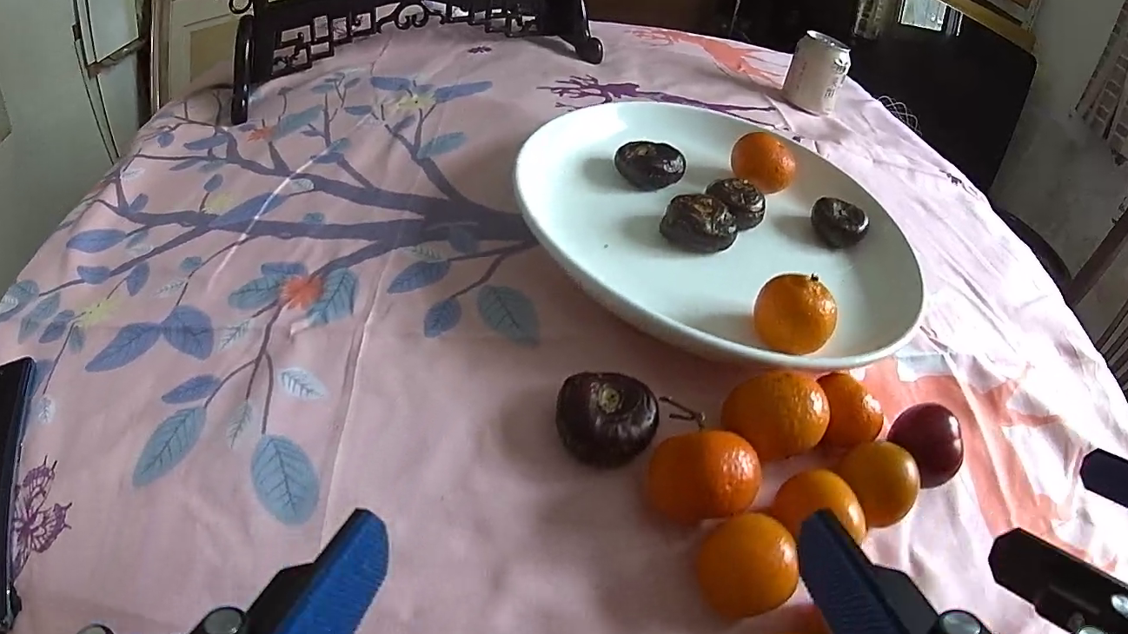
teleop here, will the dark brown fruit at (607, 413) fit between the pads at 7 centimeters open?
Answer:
Yep.
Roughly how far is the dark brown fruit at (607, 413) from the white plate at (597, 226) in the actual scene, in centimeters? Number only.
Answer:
13.4
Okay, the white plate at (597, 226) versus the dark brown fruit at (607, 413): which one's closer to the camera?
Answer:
dark brown fruit
